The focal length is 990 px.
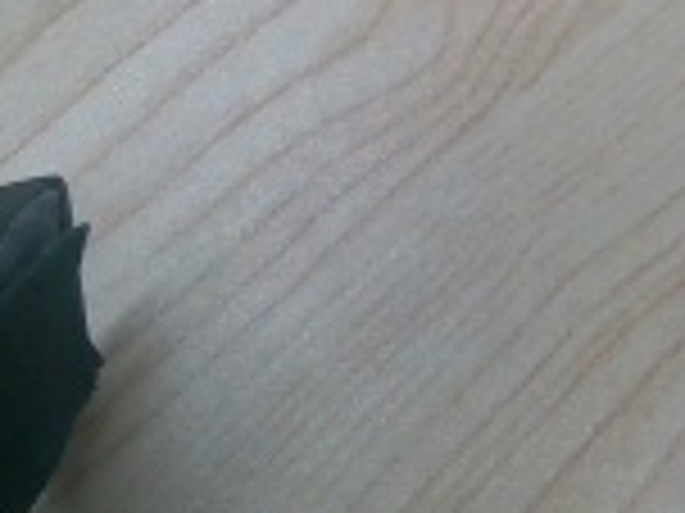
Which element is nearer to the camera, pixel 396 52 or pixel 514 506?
pixel 514 506

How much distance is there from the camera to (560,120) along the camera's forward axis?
111 mm

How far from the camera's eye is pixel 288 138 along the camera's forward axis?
0.113 metres

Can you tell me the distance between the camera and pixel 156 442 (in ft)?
0.327

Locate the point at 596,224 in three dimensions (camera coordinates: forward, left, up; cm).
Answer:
(10.6, -2.8, 0.3)

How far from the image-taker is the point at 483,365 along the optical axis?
10.0 cm

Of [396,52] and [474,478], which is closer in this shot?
[474,478]

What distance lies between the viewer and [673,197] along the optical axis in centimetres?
10.6

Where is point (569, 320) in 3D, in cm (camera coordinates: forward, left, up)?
(10.2, -2.4, -0.7)

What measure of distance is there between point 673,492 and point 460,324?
0.088 ft

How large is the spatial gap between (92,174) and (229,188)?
16mm

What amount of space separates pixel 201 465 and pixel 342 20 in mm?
55

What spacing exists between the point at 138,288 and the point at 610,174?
0.053 meters

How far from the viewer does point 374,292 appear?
0.342 ft

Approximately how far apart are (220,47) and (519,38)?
36mm

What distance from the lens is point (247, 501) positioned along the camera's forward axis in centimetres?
9.7

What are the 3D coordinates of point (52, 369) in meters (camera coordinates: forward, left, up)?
(0.085, 0.024, -0.009)

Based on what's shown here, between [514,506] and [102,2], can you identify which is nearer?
[514,506]

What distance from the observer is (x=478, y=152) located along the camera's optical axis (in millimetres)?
110

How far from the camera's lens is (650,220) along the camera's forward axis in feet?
0.346

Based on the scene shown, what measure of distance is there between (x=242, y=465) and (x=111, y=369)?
0.056 feet
